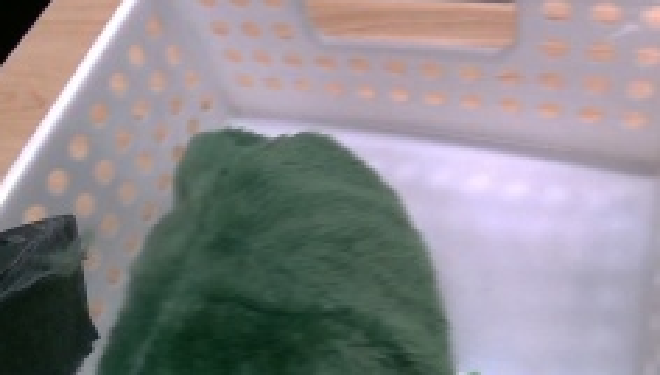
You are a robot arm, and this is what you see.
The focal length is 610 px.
How much distance lies between the spot at pixel (x=118, y=169) and the spot at pixel (x=272, y=23), point to point? (Unit: inches) Just the number.
Answer: 3.3
Give the 3D distance separating the spot at pixel (x=636, y=74) and the green plush cloth near (x=283, y=328). (Unit: inches) Just the number.
Answer: 5.6
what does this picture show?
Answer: a fuzzy green item inside a white plastic basket with round holes in its sides.
How far away does the green plush cloth near (x=283, y=328) sit from the point where this was shot? (Unit: inches) Just the number.
Answer: 6.1
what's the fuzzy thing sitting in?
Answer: a white plastic basket with holes
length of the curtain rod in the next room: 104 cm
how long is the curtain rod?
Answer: 104 cm
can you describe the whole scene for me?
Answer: a white perforated basket sits on a light wood-look surface, with a soft green furry item inside it. a dark piece pokes in at the left edge, probably part of the gripper. the right side of the basket looks mostly empty.
